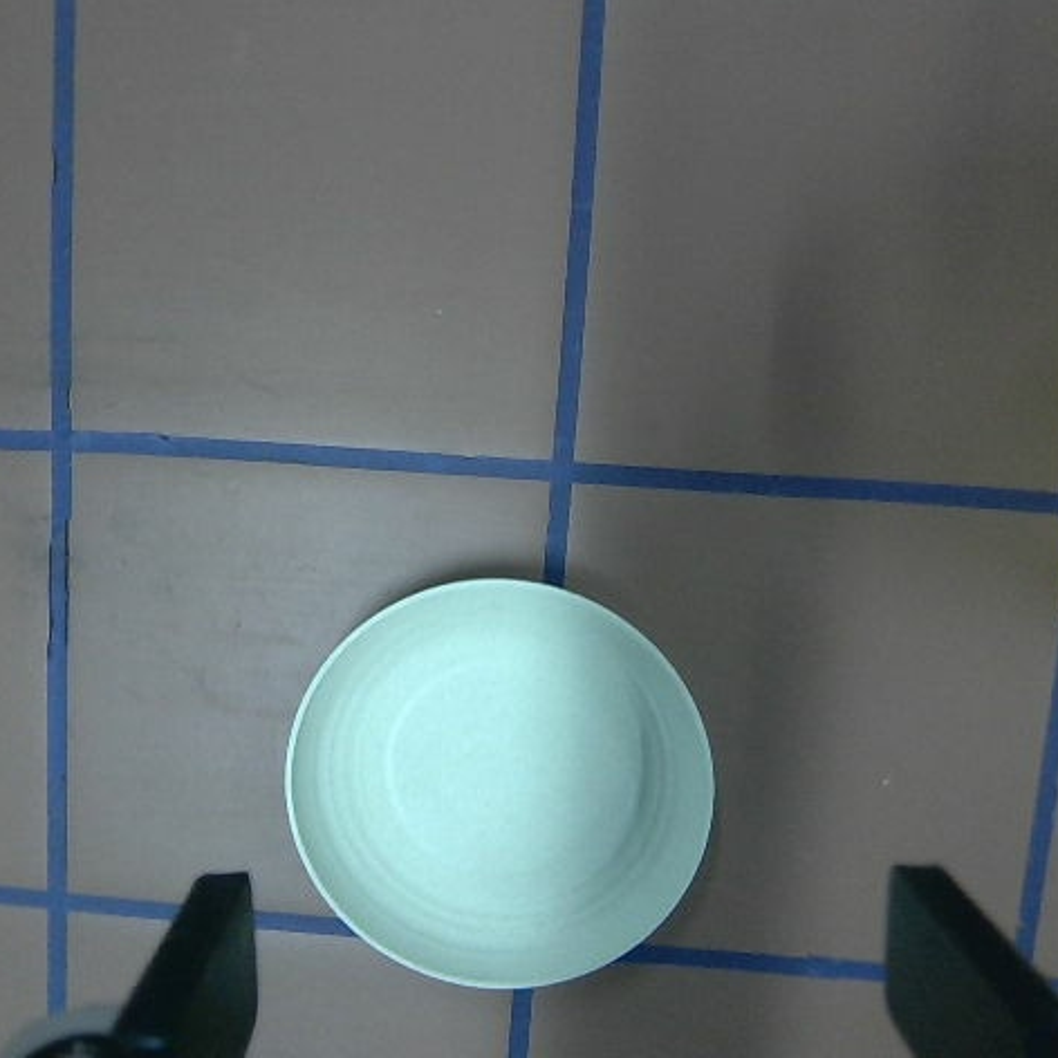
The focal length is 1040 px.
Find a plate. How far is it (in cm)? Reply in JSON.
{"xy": [505, 783], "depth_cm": 50.5}
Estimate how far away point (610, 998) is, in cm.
52.0
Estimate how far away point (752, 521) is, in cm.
48.5
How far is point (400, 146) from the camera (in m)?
0.474
